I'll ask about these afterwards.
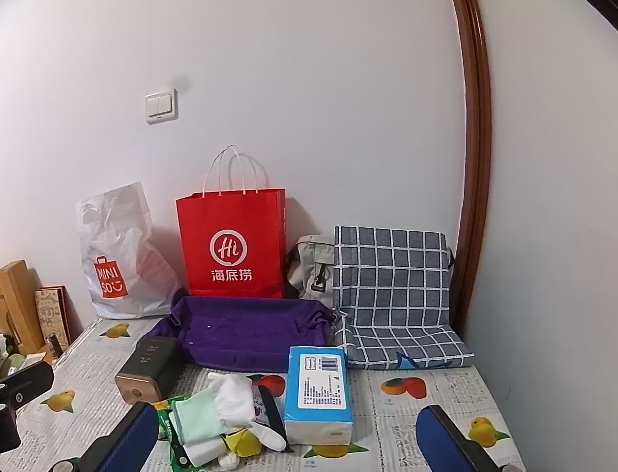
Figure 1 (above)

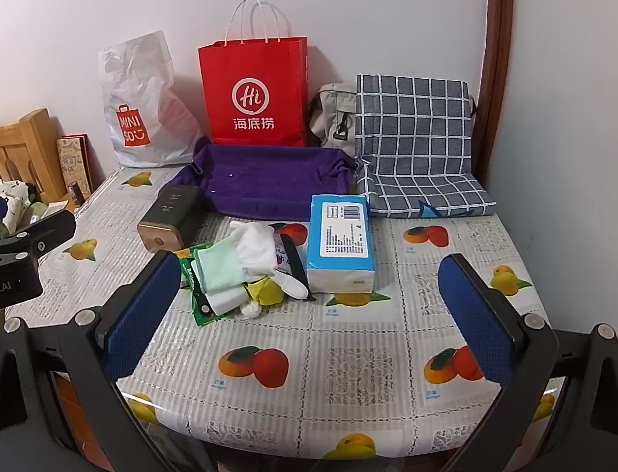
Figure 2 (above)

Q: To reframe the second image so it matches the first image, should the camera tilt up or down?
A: Up.
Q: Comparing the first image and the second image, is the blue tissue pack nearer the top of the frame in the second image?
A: Yes.
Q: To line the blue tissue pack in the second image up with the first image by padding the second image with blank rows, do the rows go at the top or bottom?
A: Top.
